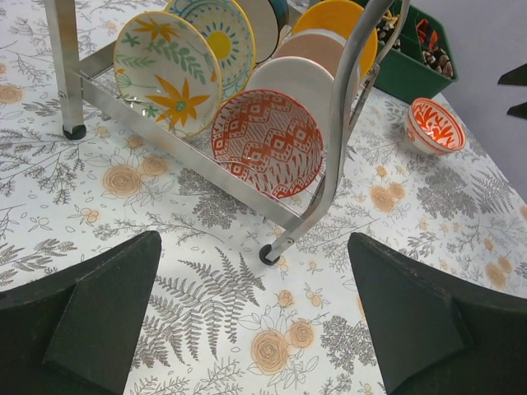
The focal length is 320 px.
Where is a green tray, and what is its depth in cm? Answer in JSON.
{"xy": [405, 77], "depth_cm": 60.7}
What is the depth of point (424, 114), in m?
0.593
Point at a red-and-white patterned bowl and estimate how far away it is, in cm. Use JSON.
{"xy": [266, 135], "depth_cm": 36.7}
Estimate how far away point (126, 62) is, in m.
0.333
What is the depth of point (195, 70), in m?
0.346
